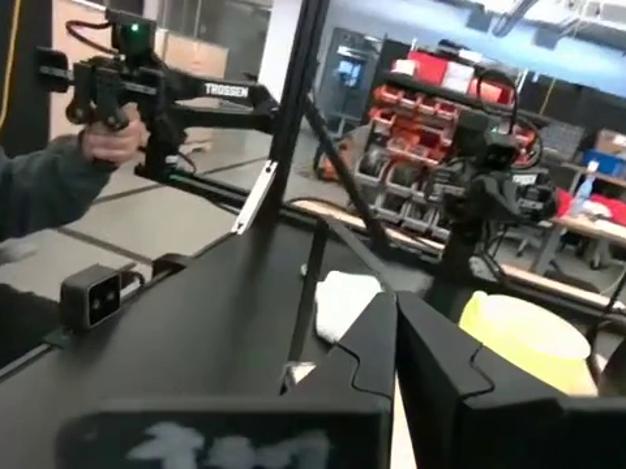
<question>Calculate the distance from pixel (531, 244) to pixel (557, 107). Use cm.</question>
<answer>The distance is about 131.8 cm.</answer>
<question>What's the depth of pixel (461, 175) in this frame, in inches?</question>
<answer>I'd say 22.8 in.</answer>
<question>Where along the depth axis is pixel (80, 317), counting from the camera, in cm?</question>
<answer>It's roughly 38.3 cm from the lens.</answer>
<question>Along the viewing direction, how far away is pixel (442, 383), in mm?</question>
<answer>Approximately 63 mm.</answer>
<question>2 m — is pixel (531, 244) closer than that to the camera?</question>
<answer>no</answer>
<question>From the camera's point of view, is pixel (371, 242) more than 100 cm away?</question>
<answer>no</answer>
